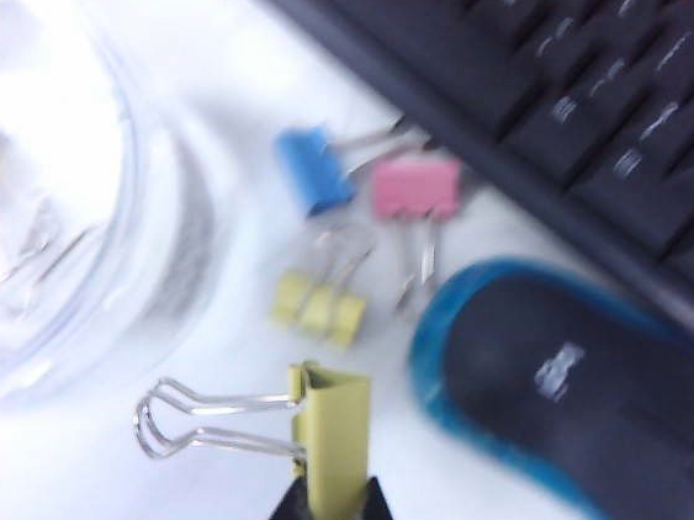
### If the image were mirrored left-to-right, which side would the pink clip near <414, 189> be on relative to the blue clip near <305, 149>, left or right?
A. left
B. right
A.

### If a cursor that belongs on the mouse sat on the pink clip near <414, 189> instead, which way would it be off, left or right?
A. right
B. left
B.

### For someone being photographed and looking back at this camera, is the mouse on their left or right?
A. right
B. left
B.

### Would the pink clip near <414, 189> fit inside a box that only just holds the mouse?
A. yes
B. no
A.

